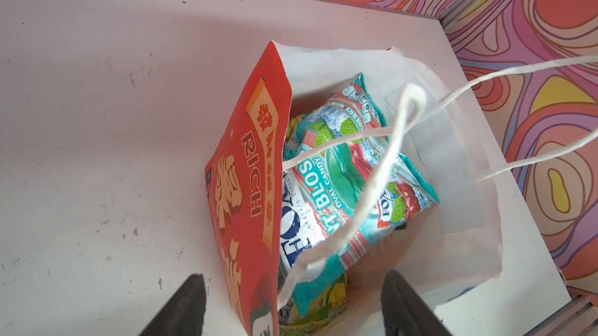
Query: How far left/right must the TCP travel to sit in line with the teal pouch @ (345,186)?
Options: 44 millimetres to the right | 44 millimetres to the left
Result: 44 millimetres to the right
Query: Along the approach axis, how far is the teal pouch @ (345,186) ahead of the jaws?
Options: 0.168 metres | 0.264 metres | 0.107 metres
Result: 0.107 metres
